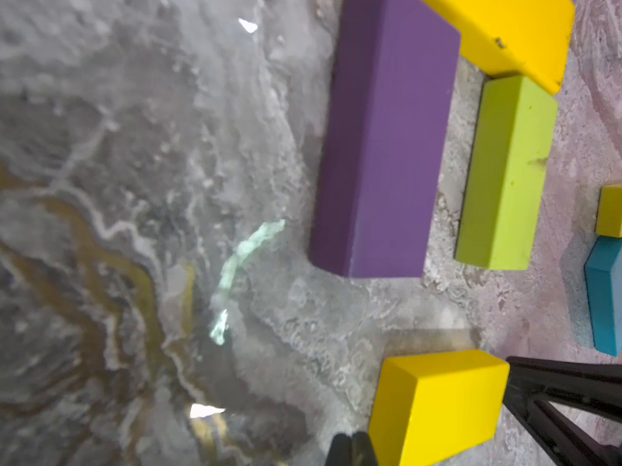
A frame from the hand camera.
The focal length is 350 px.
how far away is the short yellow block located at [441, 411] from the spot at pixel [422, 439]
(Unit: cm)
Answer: 1.0cm
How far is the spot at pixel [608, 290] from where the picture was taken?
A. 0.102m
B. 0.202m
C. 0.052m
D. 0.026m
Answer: B
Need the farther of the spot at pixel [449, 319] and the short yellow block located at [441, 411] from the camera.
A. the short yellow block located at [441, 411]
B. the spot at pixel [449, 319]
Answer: B
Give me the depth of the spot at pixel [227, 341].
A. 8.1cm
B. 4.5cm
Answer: A
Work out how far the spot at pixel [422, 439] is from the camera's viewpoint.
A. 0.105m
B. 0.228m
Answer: A
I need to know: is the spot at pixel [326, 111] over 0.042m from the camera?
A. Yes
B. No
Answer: A
